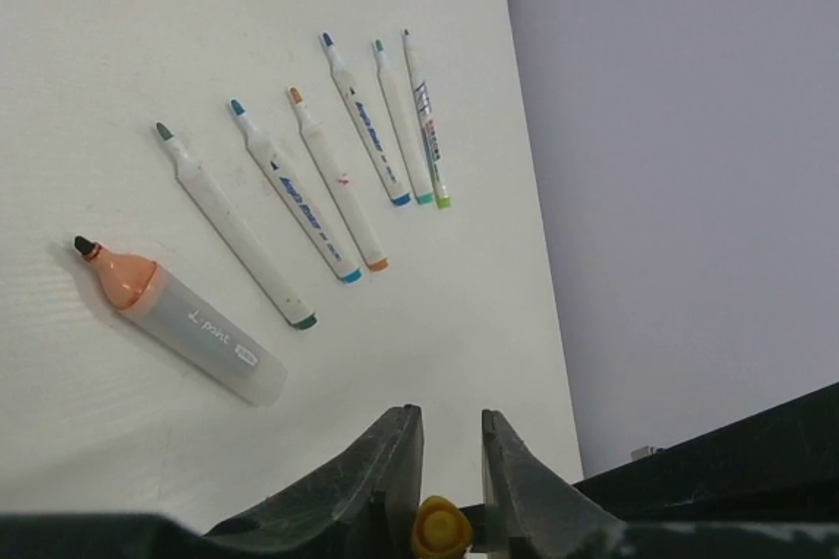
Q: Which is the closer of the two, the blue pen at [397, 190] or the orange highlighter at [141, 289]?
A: the orange highlighter
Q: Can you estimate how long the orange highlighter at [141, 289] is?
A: About 0.102 metres.
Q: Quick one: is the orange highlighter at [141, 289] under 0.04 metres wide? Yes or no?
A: Yes
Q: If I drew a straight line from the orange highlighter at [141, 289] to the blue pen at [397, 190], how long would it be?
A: Close to 0.211 metres.
